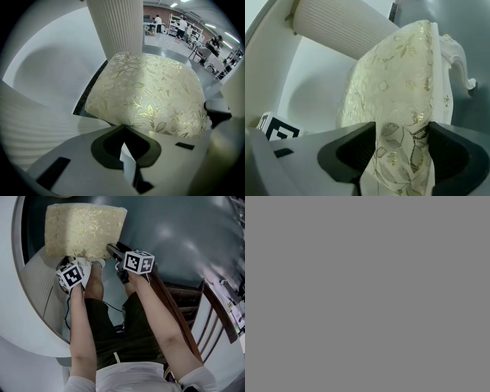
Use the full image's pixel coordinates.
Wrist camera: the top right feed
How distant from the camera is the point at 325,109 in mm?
719

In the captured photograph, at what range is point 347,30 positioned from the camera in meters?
0.359

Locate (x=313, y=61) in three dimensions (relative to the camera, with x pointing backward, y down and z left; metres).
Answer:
(-0.685, -0.233, 0.388)

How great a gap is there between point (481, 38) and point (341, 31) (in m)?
0.615

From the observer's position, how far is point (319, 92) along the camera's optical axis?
703 millimetres

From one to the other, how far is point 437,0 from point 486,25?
540mm

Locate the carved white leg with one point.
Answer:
[456,60]

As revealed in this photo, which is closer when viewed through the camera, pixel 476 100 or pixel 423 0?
pixel 476 100

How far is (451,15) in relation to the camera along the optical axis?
0.340m

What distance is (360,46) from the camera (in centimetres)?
41.1

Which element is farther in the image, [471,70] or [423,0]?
[423,0]

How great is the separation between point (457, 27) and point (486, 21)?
6.51 inches

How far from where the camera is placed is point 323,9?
0.290 m

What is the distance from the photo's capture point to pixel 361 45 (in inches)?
16.01

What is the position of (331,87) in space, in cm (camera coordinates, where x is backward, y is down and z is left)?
(-73.7, -6.6, 25.3)

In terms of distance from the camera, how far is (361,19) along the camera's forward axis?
341mm

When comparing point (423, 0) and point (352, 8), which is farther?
point (423, 0)

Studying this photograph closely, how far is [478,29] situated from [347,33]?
609 millimetres
